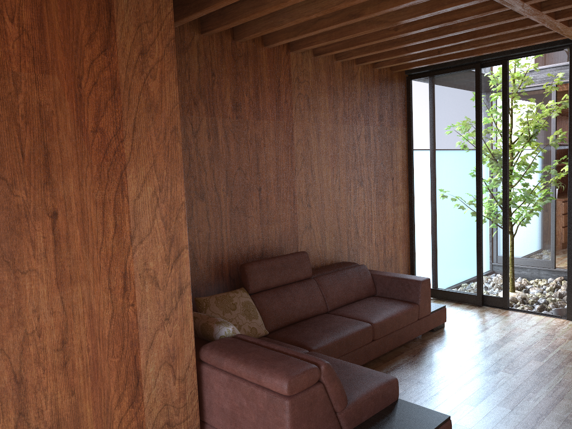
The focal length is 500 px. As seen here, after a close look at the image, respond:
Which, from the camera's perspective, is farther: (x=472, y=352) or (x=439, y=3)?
(x=472, y=352)

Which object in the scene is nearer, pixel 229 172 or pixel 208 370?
pixel 208 370

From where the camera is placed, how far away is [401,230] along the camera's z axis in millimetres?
5083

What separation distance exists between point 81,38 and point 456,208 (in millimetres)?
3824

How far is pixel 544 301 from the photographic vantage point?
518 centimetres

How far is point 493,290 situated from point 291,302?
2.26m

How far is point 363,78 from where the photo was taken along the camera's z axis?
454 centimetres

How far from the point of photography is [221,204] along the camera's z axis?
3.44 meters

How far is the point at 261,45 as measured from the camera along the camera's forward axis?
3644 millimetres

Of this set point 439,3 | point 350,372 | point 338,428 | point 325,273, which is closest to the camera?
point 338,428

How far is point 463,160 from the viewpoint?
472 centimetres

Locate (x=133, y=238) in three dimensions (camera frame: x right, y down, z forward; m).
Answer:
(-0.67, 0.09, 2.08)

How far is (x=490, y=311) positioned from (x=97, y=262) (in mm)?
3741

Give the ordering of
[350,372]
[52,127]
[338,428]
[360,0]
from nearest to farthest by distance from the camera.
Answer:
1. [52,127]
2. [338,428]
3. [350,372]
4. [360,0]

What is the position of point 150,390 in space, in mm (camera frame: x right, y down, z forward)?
(-626, 756, 2160)

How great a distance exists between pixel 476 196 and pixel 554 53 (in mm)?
2621

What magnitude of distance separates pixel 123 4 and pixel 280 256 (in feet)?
6.73

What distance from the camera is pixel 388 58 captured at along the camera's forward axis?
167 inches

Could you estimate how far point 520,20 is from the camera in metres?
3.45

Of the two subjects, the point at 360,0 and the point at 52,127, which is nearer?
the point at 52,127

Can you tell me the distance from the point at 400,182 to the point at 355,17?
2.28m

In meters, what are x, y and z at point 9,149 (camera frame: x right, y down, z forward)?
(-1.00, -0.24, 1.73)

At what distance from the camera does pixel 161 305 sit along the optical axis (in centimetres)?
218
